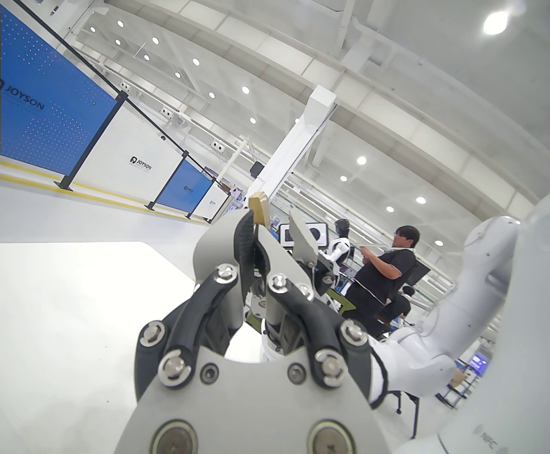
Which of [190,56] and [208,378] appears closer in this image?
[208,378]

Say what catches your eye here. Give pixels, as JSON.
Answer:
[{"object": "small brass key", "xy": [258, 209]}]

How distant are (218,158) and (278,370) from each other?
7523 millimetres

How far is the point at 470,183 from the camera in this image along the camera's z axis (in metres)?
4.685

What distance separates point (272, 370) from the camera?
0.220ft

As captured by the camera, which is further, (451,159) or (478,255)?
(451,159)

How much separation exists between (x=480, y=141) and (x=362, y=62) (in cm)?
341.7

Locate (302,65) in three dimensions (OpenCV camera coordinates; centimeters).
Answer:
(111.6, -426.3, 517.1)

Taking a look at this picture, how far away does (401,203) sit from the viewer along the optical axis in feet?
20.480

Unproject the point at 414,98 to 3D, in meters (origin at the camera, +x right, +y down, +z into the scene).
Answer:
(3.756, -3.163, 4.703)

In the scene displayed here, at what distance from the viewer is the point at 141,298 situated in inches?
18.41

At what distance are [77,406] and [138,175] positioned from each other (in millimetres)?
3306

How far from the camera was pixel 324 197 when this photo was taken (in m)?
7.024

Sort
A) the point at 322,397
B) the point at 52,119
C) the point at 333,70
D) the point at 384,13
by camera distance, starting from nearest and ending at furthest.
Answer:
1. the point at 322,397
2. the point at 52,119
3. the point at 384,13
4. the point at 333,70

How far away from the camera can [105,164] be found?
2.416 meters

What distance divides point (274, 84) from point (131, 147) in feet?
15.887

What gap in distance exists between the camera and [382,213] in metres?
6.802

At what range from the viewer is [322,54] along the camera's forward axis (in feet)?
16.526
